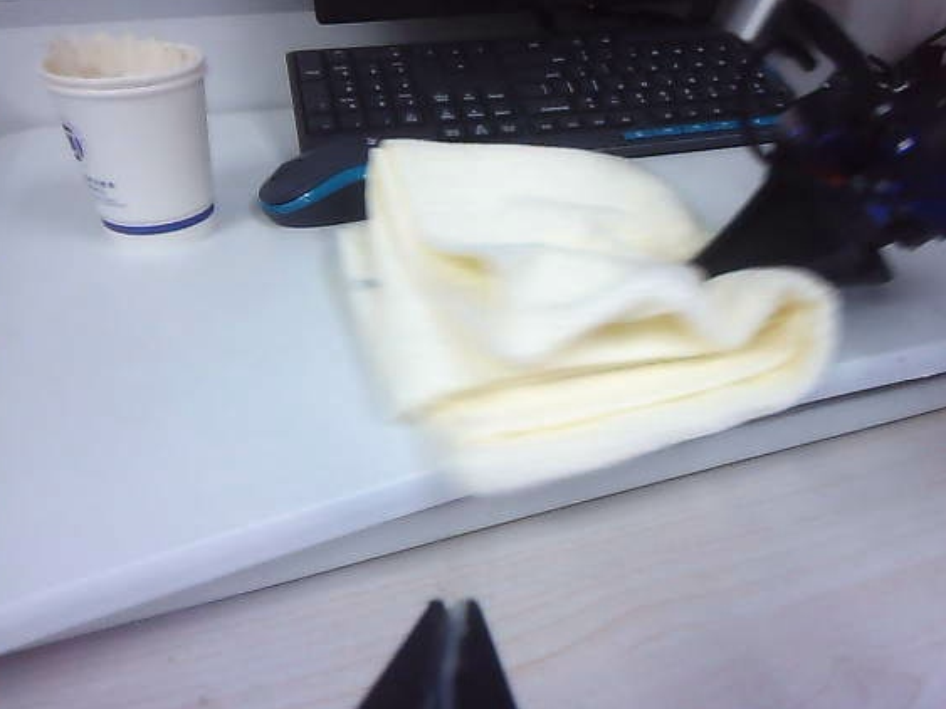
How far must the arm move sideways so the gripper is aligned with the fluffy cloth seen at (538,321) in centimetres?
=> right: 1.0
tcp to the fluffy cloth along the approach axis, how far
(Unit: centimetres) Leave out the unit.
=> 19.1
